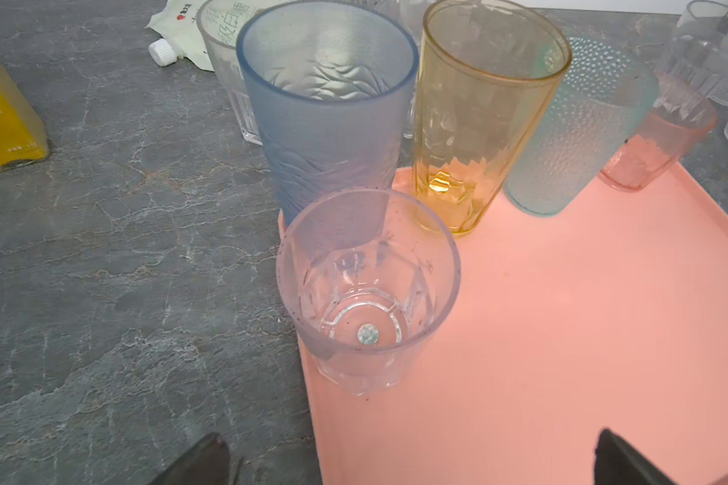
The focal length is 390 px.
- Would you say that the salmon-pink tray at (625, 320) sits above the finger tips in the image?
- Yes.
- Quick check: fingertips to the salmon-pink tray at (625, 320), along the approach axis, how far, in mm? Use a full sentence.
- To be level with the salmon-pink tray at (625, 320), the gripper must still advance 164 millimetres.
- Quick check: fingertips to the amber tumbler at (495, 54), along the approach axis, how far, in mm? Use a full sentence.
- To be level with the amber tumbler at (495, 54), the gripper must still advance 209 millimetres.
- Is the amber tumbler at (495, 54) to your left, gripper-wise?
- no
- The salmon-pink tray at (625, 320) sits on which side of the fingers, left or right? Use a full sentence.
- Aligning the TCP with the salmon-pink tray at (625, 320) requires a shift to the right.
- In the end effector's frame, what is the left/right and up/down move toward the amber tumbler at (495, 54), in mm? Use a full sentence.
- Aligning the claw with the amber tumbler at (495, 54) in the gripper's frame takes 56 millimetres right and 70 millimetres up.
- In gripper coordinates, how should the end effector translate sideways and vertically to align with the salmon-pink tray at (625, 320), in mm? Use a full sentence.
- The in-plane displacement from the gripper axis to the salmon-pink tray at (625, 320) amounts to 160 millimetres right and 97 millimetres down.
